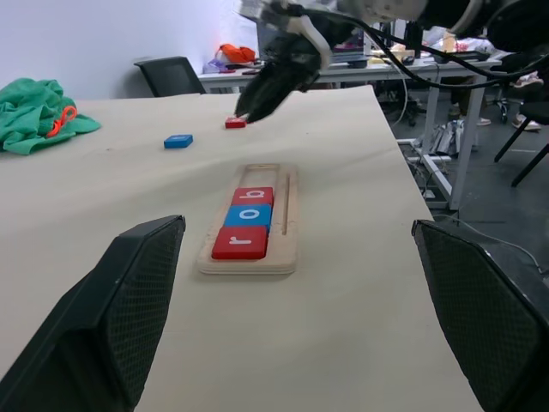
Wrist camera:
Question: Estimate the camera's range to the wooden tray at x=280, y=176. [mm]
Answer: 300 millimetres

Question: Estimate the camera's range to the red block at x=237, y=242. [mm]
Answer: 205 millimetres

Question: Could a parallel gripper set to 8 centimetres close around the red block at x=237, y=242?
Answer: yes

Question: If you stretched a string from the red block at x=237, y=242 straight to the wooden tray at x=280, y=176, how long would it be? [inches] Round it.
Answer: 4 inches

